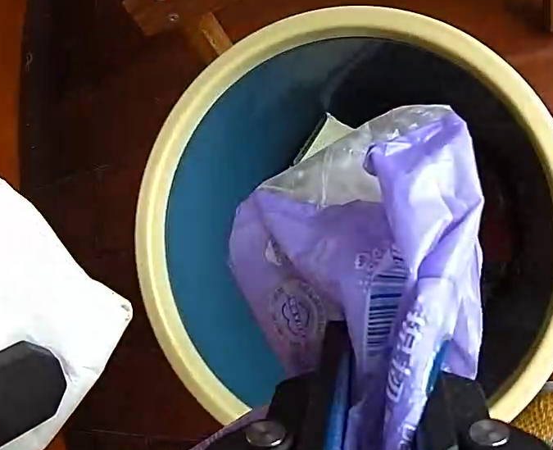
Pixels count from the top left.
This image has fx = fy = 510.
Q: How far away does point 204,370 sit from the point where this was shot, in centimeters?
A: 28.6 cm
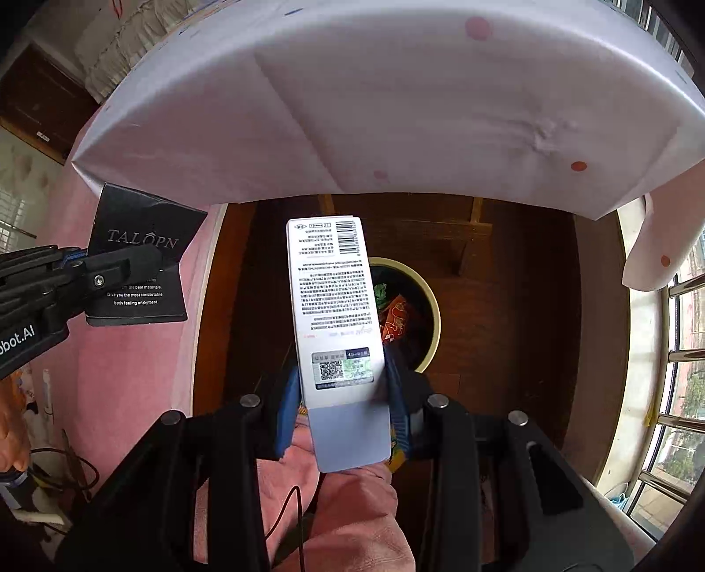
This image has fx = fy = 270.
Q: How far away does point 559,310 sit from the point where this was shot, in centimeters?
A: 56.6 cm
